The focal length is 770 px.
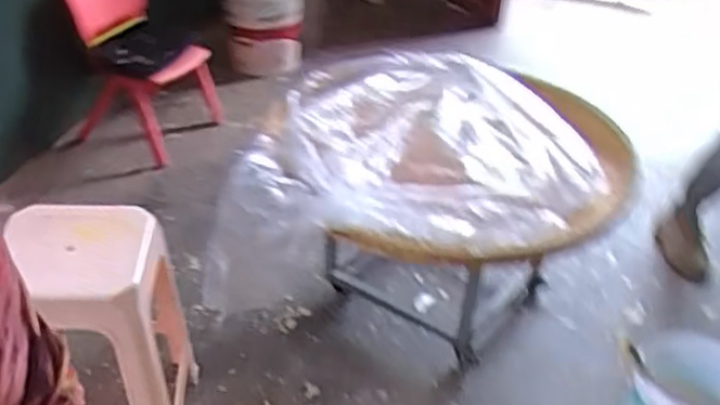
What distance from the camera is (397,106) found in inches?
68.00

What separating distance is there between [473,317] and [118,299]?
0.800 meters

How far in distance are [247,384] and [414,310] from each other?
41.7cm

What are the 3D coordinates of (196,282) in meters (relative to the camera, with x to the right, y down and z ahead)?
(-0.415, 0.202, 1.921)

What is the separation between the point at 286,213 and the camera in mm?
1436

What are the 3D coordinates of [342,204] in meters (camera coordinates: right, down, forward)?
(-0.035, 0.004, 1.446)

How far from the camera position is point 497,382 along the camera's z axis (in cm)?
168.6

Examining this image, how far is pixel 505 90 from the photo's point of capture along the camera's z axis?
73.55 inches

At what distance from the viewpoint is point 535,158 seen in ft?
5.522

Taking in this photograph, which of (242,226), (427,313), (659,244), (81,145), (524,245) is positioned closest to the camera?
(524,245)

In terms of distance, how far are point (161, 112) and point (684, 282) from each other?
1.876m

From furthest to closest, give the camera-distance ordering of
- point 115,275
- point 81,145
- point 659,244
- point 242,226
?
point 81,145 → point 659,244 → point 242,226 → point 115,275

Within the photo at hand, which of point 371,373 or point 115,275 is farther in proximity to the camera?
point 371,373

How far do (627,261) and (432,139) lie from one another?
0.675 metres

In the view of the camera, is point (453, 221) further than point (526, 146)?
No

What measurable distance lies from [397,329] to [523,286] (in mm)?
307

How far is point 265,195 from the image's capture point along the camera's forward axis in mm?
1463

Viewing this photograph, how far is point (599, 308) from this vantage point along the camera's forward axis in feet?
6.544

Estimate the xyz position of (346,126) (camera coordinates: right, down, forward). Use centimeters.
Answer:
(-3.2, -16.7, 171.2)

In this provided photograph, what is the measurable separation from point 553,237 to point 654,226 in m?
0.686

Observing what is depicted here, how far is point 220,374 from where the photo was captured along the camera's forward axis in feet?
5.635

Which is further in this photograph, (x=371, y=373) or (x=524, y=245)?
(x=371, y=373)

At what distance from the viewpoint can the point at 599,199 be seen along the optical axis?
4.611 ft
